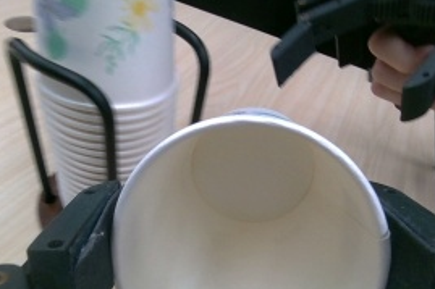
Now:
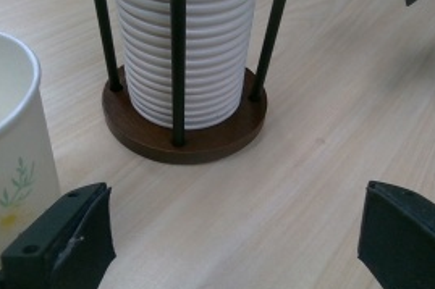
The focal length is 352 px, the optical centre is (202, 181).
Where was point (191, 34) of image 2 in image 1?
[124, 170]
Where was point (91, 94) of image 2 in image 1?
[26, 203]
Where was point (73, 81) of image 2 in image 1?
[5, 191]
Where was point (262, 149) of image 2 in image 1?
hidden
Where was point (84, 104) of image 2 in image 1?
[19, 215]
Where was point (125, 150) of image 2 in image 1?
hidden
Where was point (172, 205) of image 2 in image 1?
out of view
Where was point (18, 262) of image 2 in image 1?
on the gripper
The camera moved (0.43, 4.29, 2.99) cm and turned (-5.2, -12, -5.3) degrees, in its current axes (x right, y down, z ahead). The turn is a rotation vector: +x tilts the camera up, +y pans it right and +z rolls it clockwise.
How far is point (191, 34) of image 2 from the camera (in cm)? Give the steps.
Same point in image 1: (124, 170)
Lens distortion: small
With the camera's turn undone = (124, 170) rotated by (5.2, 12, 5.3) degrees = (201, 135)
Shift in y = 135 - 34 = 101 px
Pixels from centre = 135 - 181 = -46 px
Depth = (focal length · move down - pixels from centre · move ahead) / shift = (352 · 4.29 - (-46) · 2.99) / 101 = (1510.08 - (-137.54)) / 101 = 1647.62 / 101 = 16.3 cm
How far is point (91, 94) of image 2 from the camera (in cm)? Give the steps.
Same point in image 1: (26, 203)
Lens distortion: small
With the camera's turn undone = (26, 203) rotated by (5.2, 12, 5.3) degrees = (111, 159)
Shift in y = 159 - 94 = 65 px
Pixels from centre = 159 - 181 = -22 px
Depth = (focal length · move down - pixels from centre · move ahead) / shift = (352 · 4.29 - (-22) · 2.99) / 65 = (1510.08 - (-65.78)) / 65 = 1575.86 / 65 = 24.2 cm
